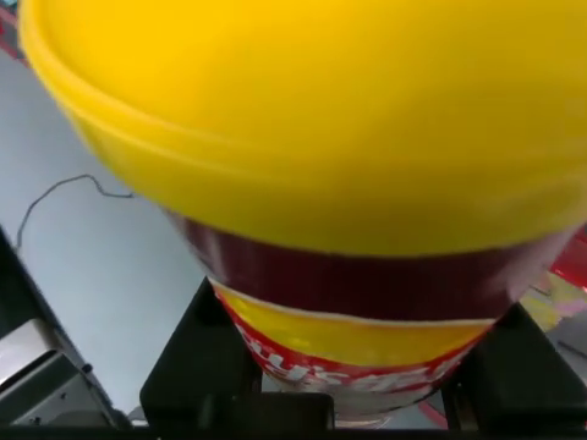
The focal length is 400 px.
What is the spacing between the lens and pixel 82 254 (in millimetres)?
1457

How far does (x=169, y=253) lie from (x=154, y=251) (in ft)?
0.201

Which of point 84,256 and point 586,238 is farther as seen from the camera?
point 84,256

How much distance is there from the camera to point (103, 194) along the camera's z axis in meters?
1.585

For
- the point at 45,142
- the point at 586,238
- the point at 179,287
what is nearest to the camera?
the point at 586,238

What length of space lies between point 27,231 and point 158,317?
0.698 m

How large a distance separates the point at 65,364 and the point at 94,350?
943 millimetres

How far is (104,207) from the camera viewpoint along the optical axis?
5.097ft

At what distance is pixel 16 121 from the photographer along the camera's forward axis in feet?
6.174

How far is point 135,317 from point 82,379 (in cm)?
91.0

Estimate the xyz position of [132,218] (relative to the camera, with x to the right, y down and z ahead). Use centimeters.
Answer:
(-59.1, -0.6, 149.9)

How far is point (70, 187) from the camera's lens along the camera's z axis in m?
1.636

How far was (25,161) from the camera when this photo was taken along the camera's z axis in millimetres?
1727

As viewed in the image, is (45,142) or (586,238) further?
(45,142)

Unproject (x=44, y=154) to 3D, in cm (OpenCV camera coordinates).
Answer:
(-105.5, -27.8, 173.6)

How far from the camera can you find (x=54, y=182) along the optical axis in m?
1.639

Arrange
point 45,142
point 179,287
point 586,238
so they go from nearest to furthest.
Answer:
1. point 586,238
2. point 179,287
3. point 45,142

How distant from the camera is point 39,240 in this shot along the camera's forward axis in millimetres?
1524

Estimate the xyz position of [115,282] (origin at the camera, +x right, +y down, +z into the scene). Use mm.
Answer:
(-600, 213, 1375)

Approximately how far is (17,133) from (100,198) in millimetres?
632

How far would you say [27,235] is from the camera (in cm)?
154.2

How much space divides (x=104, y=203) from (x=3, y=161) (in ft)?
1.875

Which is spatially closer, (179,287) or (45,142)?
(179,287)
